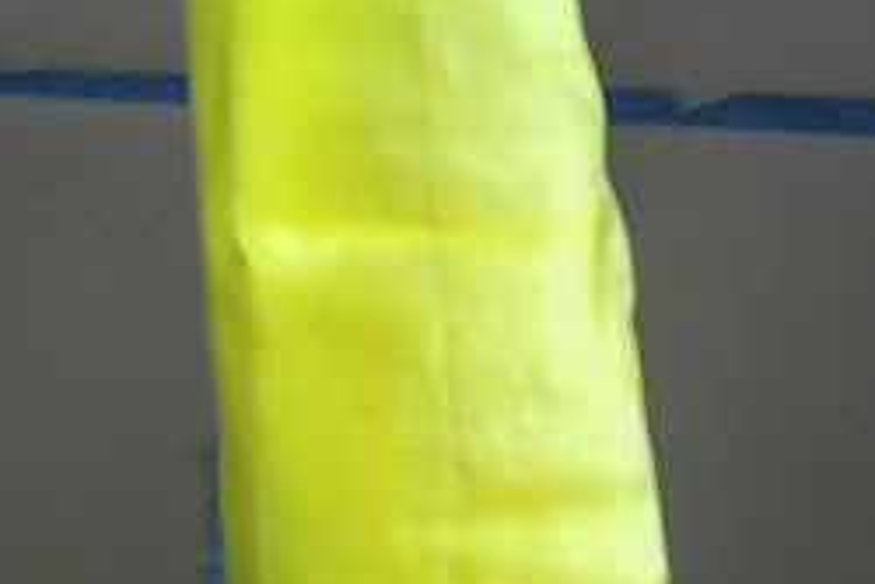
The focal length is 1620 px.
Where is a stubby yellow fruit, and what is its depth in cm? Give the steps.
Pixel: (421, 281)
Endpoints: (215, 354), (631, 323)
Size in pixels = √((631 − 215)² + (354 − 323)²) = 417 px
Physical size ≈ 3.5 cm
Depth = focal length × physical size / size in pixels = 1620 × 3.5 / 417 = 13.6 cm
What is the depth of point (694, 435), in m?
0.426
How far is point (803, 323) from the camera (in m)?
0.417
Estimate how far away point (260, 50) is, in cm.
13.5
